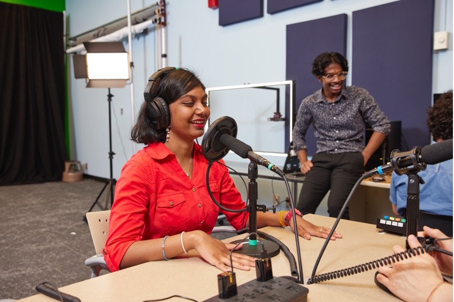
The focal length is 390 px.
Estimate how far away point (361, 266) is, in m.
0.912
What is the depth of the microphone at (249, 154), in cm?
103.2
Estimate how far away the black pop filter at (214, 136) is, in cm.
108.6
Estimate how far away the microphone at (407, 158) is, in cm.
81.7
